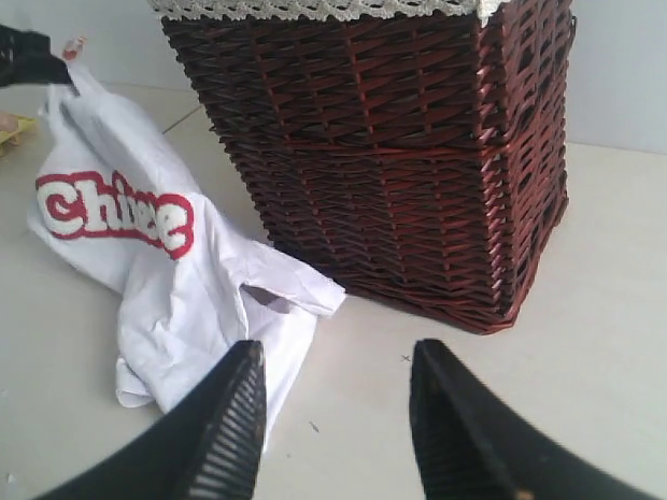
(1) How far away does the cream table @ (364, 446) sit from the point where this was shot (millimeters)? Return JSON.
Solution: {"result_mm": 456}
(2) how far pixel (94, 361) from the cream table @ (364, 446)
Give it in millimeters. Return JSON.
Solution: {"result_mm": 325}
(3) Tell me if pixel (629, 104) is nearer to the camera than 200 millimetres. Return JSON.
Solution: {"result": false}
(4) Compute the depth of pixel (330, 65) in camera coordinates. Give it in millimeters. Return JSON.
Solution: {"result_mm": 372}
